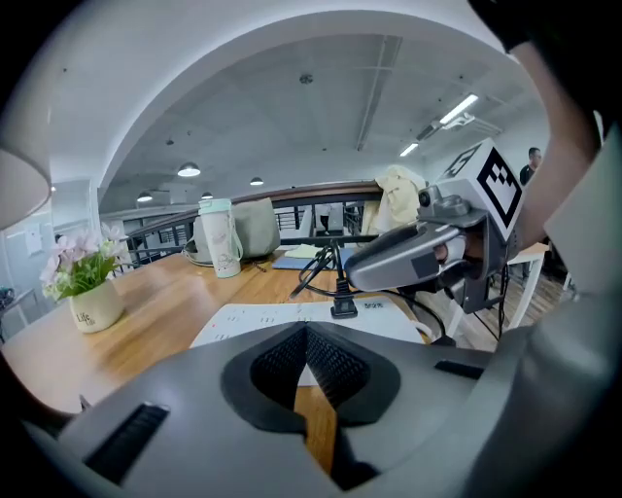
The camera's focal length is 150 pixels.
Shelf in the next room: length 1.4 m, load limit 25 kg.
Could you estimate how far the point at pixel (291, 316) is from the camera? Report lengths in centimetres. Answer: About 15.3 cm
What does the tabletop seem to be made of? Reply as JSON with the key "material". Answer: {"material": "wood"}
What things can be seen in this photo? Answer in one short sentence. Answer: There is a wooden table with a potted flower, a tumbler, sheets of paper, black cables and a hand-held gripper, with ceiling lights above.
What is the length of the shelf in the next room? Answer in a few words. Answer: 1.4 m
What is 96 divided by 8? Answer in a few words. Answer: It is 12.
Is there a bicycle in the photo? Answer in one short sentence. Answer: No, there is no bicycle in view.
